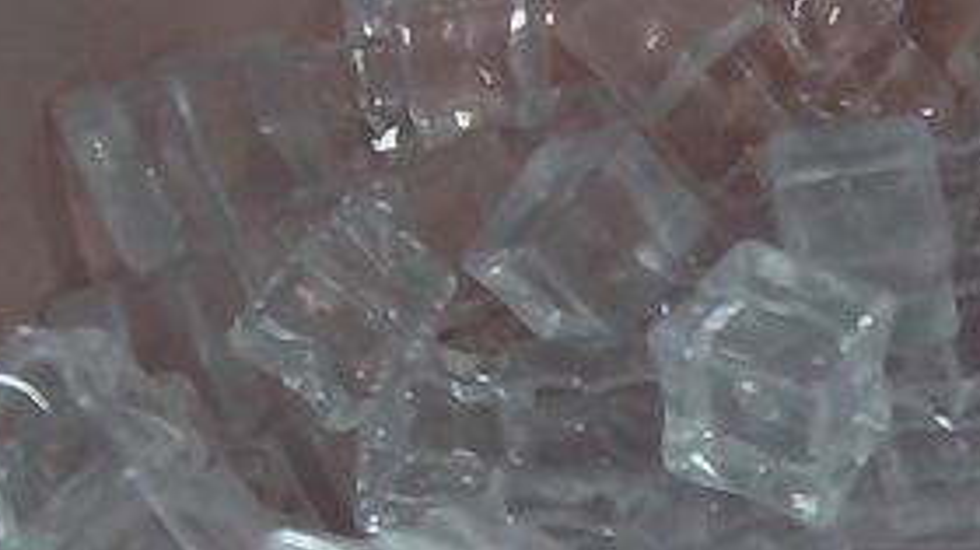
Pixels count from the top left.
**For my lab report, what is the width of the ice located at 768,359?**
3.0 centimetres.

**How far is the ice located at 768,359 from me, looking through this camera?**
19.1 centimetres.

